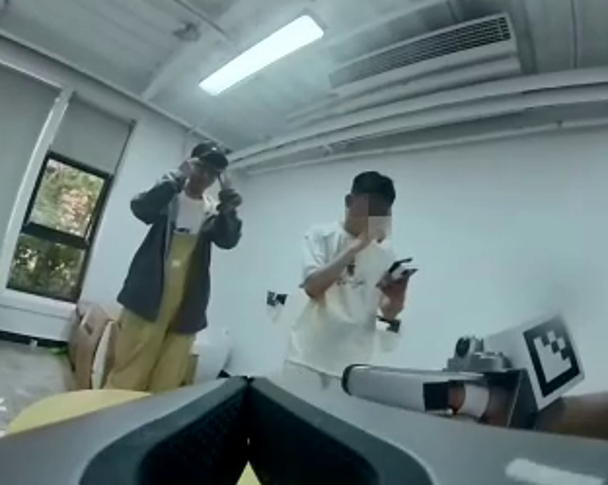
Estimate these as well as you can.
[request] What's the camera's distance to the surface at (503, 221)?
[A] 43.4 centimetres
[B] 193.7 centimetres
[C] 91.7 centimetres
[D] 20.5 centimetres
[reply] B
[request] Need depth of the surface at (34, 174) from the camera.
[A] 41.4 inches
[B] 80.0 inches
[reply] B
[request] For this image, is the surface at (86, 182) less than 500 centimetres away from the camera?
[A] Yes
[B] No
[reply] A
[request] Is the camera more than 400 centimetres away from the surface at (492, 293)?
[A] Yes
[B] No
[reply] B
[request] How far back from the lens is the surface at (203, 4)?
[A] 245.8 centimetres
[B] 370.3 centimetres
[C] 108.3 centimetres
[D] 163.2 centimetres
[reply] D
